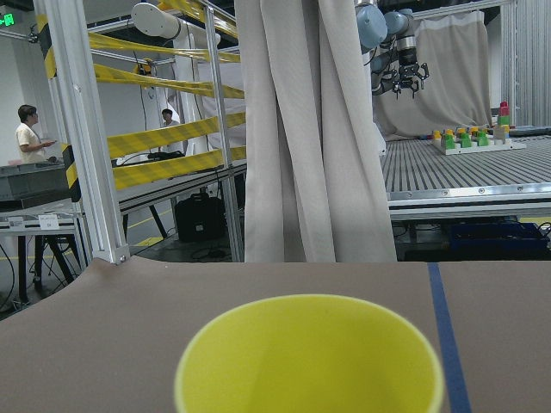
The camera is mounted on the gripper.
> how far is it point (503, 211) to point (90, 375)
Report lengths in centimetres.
roughly 85.7 cm
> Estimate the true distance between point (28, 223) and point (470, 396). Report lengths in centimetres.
About 146.1 cm, straight-line.
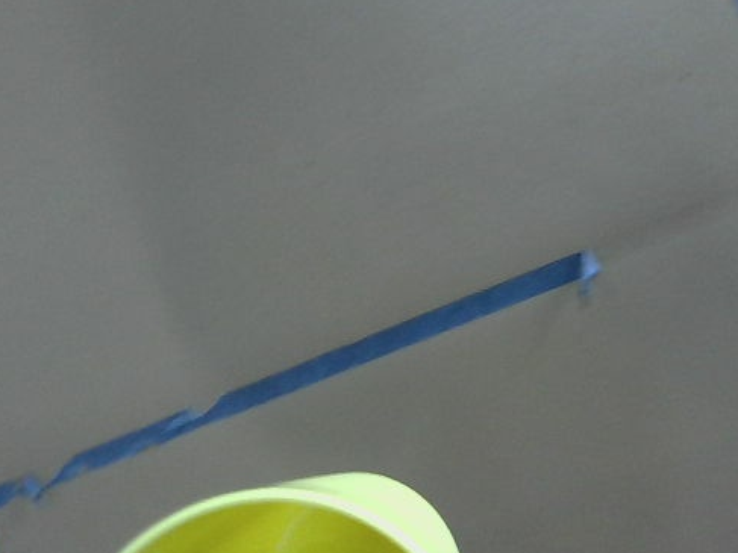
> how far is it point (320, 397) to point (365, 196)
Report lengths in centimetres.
roughly 8.8 cm
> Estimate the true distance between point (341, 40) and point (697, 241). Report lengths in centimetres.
About 17.0 cm, straight-line.
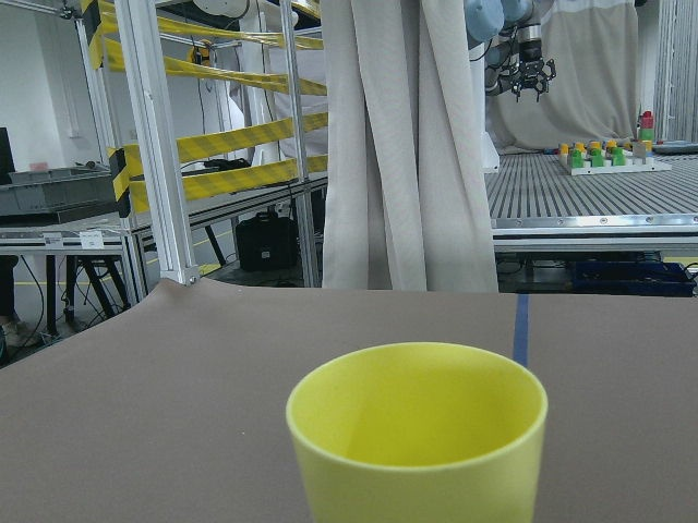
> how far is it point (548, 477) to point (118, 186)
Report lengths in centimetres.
roughly 132.4 cm
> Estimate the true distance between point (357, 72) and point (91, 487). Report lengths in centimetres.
About 90.6 cm, straight-line.
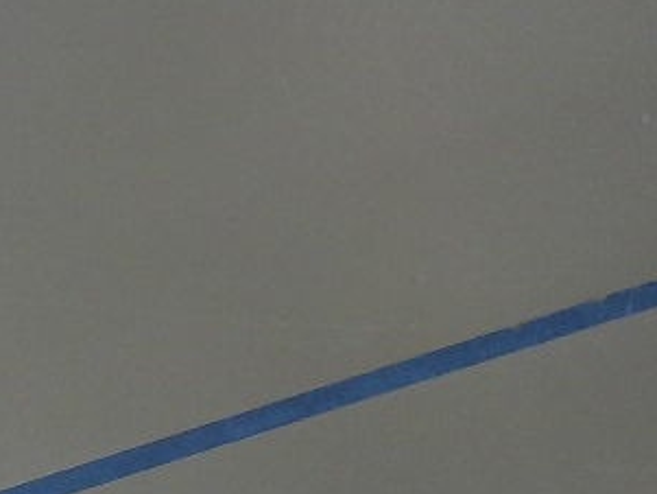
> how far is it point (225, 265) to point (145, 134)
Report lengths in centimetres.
roughly 5.9 cm
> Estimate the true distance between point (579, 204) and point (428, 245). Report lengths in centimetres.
About 5.7 cm, straight-line.
